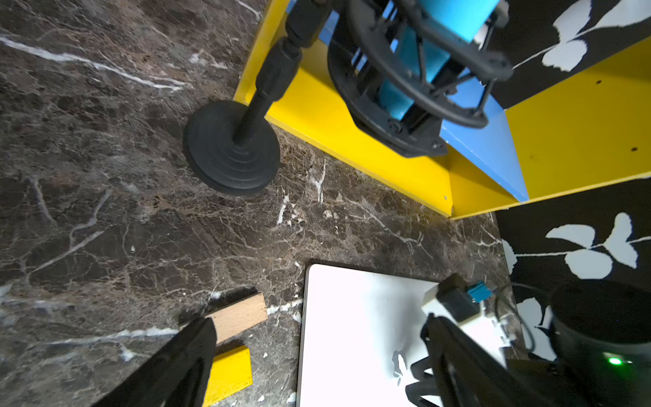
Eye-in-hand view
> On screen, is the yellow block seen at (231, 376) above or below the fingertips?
below
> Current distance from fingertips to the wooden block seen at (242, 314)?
15.3 cm
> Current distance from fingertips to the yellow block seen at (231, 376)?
16.1 cm
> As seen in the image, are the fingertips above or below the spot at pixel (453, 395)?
above
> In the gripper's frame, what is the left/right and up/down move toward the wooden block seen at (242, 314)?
left 7.3 cm; down 10.4 cm
